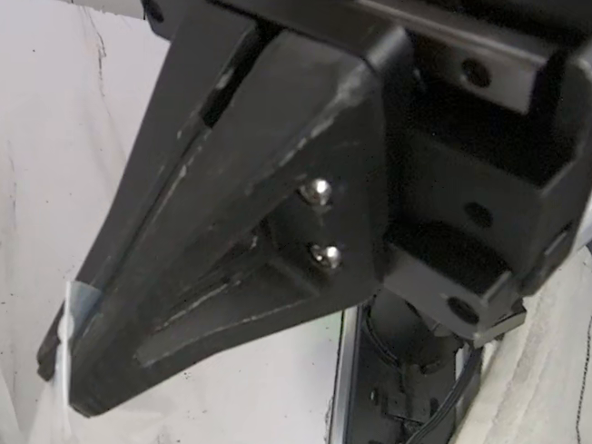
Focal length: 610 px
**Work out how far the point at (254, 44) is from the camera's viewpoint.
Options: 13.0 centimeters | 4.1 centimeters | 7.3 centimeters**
13.0 centimeters

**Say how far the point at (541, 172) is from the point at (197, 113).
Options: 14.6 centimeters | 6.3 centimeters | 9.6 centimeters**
6.3 centimeters

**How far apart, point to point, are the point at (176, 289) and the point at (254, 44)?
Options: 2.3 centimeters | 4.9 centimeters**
4.9 centimeters

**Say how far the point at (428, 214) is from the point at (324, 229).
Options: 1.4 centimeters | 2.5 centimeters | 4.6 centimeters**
2.5 centimeters

